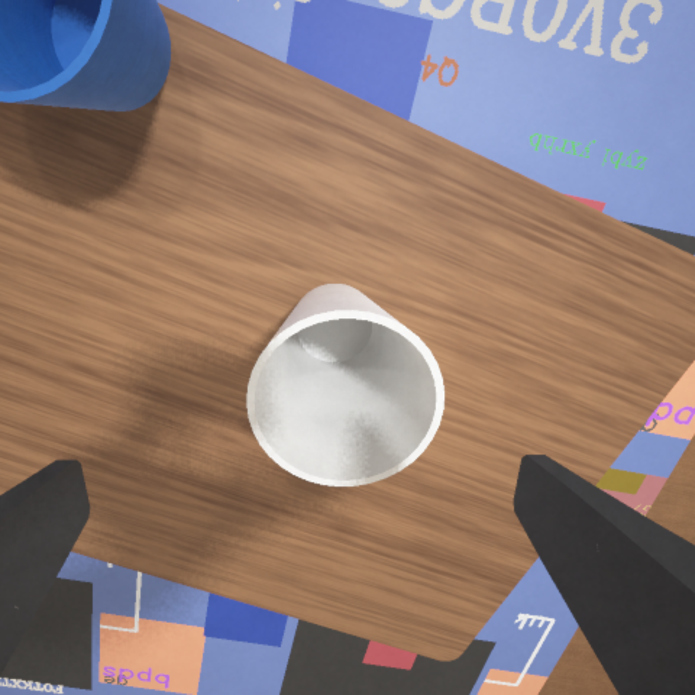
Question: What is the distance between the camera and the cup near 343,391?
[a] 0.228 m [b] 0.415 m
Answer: a

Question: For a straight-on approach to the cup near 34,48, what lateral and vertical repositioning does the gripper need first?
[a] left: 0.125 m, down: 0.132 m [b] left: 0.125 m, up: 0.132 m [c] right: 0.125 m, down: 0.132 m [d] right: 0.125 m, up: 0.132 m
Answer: b

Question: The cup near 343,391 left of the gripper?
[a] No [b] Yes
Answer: a

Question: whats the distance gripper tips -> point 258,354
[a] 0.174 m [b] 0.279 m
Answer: a

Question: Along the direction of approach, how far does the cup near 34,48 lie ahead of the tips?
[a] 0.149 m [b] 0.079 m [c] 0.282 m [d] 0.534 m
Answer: a

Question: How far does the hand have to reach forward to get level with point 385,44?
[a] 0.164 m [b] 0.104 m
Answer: a

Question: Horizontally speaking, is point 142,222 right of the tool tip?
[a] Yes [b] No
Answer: b

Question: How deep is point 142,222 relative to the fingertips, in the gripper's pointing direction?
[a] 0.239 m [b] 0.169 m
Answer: b

